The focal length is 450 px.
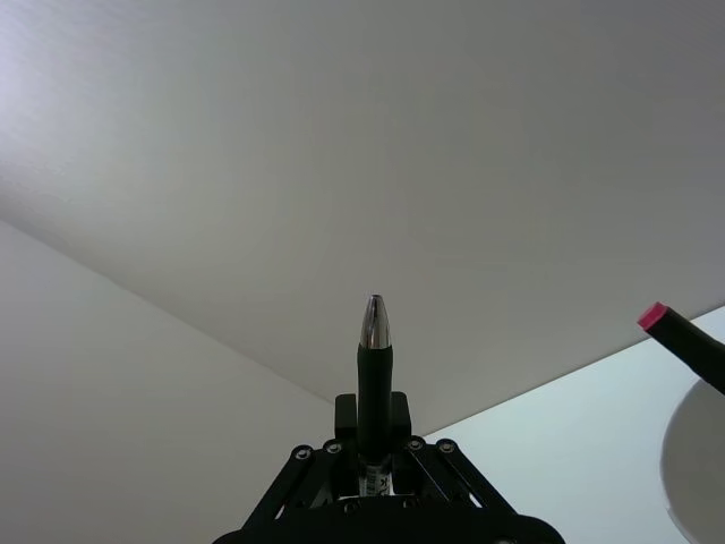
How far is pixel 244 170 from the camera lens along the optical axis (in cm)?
43.0

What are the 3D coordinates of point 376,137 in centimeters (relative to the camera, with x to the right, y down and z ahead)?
(1.4, -10.6, 35.0)

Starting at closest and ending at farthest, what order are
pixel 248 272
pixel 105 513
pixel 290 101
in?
1. pixel 290 101
2. pixel 248 272
3. pixel 105 513

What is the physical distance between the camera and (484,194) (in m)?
0.36

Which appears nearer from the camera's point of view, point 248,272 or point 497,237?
point 497,237

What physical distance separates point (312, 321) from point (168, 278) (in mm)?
235

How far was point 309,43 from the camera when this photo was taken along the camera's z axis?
306 millimetres

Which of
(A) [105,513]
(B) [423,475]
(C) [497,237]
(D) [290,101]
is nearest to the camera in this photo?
(B) [423,475]

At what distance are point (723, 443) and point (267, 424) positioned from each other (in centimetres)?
66.6

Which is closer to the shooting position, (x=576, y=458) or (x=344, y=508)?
(x=344, y=508)

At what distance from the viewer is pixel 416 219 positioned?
15.92 inches

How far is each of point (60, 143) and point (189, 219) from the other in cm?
16.2

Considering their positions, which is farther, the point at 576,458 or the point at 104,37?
the point at 576,458

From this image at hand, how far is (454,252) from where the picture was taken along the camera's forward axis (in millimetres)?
421

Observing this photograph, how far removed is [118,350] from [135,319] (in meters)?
0.06

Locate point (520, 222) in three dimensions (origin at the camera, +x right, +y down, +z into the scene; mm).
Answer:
(134, -41, 368)

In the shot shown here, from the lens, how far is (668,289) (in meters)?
0.37

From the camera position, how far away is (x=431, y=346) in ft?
1.86

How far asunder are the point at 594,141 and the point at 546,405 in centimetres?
33.0

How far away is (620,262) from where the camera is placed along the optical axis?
0.36 meters

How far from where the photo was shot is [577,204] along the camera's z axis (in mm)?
336

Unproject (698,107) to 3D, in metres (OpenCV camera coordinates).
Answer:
(0.197, -0.096, 0.257)

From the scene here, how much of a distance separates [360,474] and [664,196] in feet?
0.95
